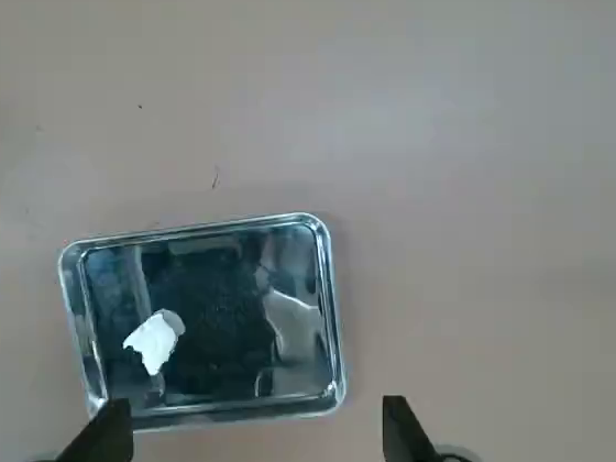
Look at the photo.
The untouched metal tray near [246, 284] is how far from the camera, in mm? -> Roughly 415 mm.
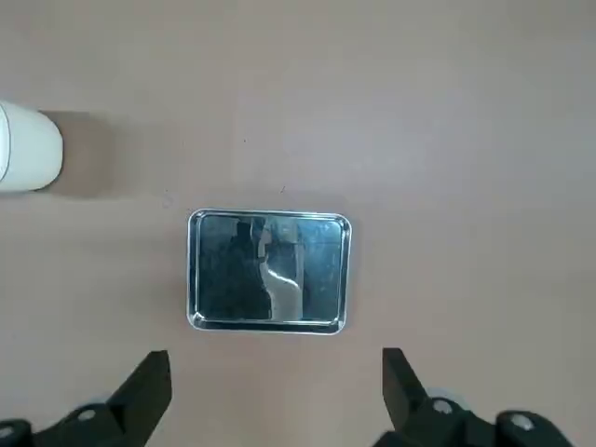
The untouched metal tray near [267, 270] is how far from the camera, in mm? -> Roughly 603 mm.
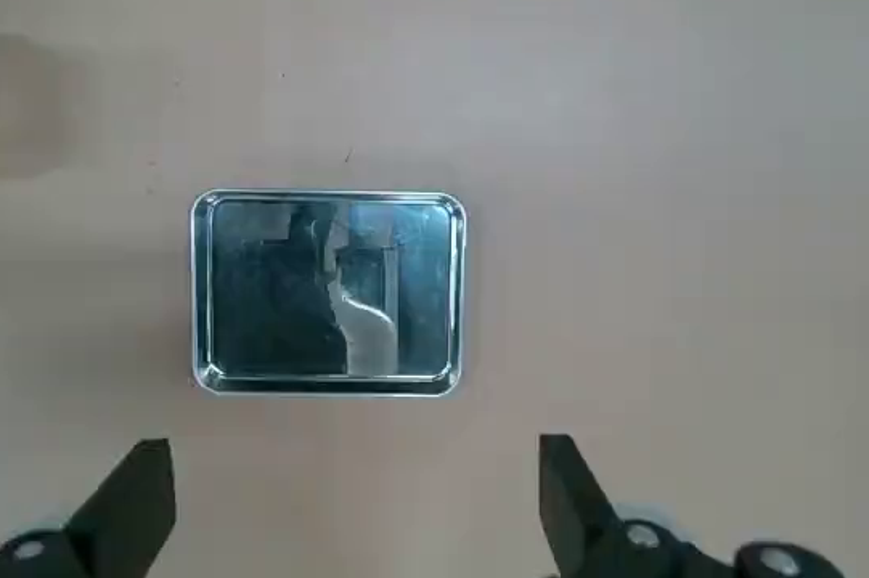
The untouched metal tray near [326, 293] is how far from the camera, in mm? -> Roughly 617 mm.
